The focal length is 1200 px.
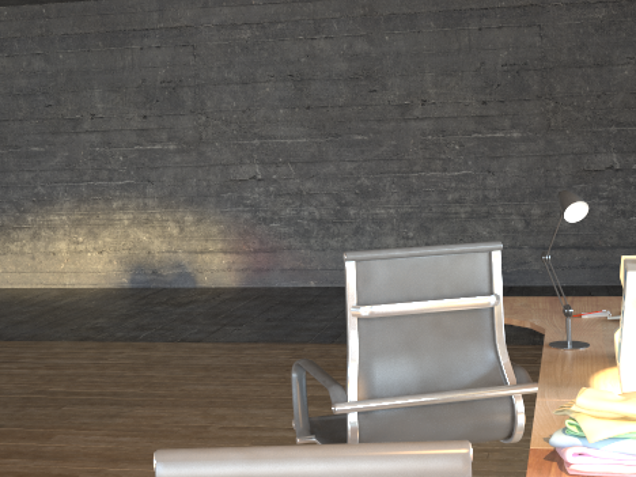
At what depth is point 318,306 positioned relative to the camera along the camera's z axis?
9377 mm

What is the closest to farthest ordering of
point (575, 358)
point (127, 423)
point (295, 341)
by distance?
point (575, 358), point (127, 423), point (295, 341)

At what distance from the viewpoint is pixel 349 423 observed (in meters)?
3.12

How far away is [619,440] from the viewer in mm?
2104

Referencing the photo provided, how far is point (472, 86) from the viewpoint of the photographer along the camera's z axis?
10010 mm

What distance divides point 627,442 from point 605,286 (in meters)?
8.04

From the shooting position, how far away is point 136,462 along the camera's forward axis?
4.98m

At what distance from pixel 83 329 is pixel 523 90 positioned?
13.3 feet

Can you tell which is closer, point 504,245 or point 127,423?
point 127,423

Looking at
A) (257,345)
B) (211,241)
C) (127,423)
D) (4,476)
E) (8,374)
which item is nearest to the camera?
(4,476)

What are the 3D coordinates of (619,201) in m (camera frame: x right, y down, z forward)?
(2.43, -0.31, 9.87)

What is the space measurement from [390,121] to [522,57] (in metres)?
1.22

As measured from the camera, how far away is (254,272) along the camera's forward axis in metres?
10.6

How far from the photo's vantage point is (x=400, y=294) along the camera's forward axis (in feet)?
10.5

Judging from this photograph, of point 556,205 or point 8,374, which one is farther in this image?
point 556,205

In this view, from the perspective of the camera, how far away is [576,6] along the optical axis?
32.0 feet

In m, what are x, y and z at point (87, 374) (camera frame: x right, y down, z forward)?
(-1.28, 0.74, 6.73)

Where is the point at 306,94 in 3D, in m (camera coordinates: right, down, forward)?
(-0.10, -1.24, 10.31)

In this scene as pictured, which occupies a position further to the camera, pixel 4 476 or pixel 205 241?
pixel 205 241

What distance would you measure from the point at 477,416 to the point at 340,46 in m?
7.28

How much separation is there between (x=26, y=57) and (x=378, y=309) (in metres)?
8.38

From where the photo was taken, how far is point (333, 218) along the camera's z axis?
1037 centimetres

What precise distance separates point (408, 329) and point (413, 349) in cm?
6
